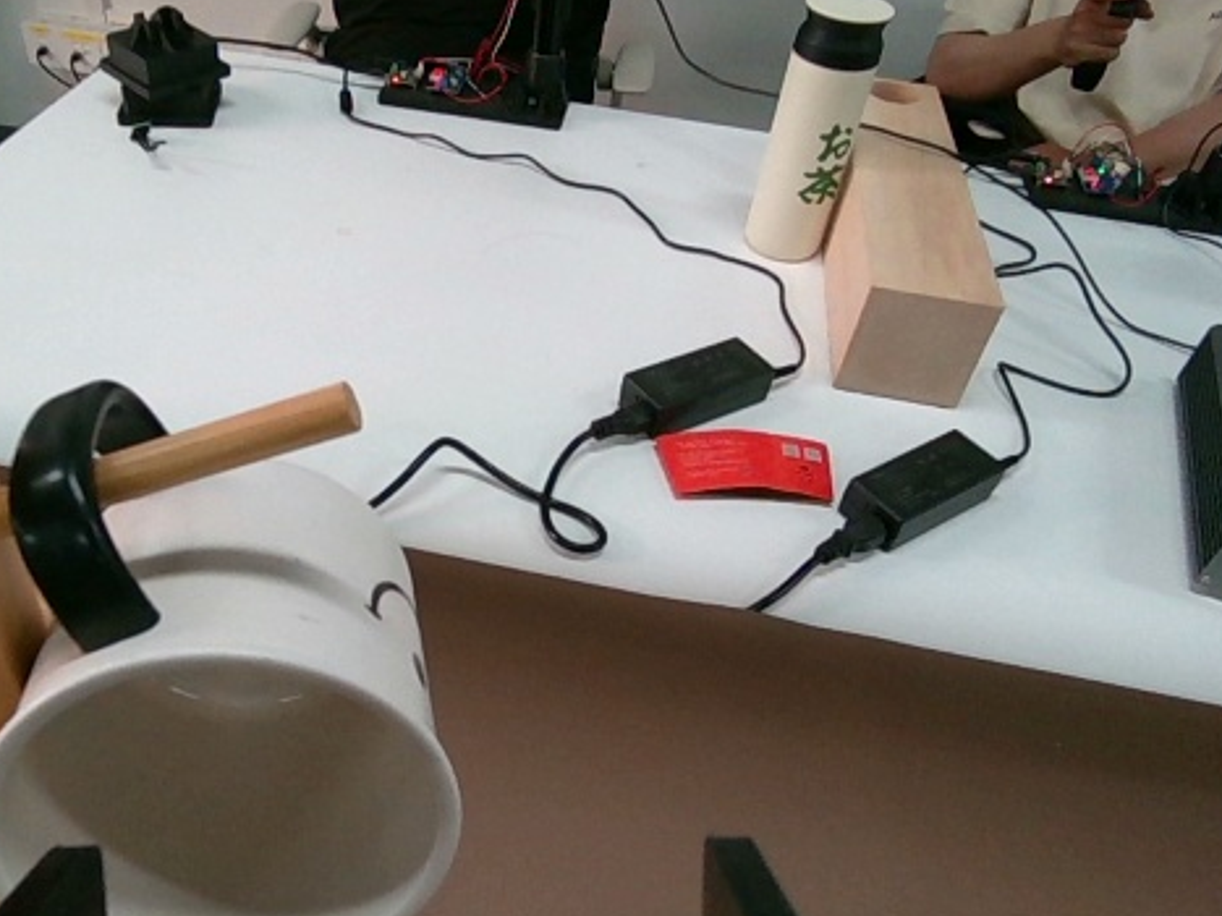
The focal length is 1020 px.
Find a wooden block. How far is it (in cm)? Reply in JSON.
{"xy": [917, 302], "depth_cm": 71.1}
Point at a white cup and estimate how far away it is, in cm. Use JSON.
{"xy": [247, 757], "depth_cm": 26.1}
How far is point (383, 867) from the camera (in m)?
0.231
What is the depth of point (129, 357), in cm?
74.3
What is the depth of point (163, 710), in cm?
26.1
